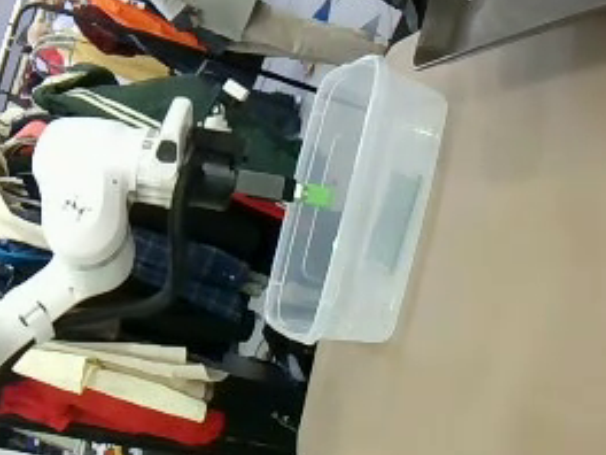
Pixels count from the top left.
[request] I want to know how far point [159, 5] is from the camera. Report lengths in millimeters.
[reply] about 3310 millimeters
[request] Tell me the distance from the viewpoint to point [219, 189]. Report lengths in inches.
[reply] about 36.5 inches
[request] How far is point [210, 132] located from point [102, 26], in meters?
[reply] about 2.975 meters
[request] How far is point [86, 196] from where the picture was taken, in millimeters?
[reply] about 863 millimeters
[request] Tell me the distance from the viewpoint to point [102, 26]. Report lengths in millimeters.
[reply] about 3677 millimeters
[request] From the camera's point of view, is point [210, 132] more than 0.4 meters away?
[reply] yes
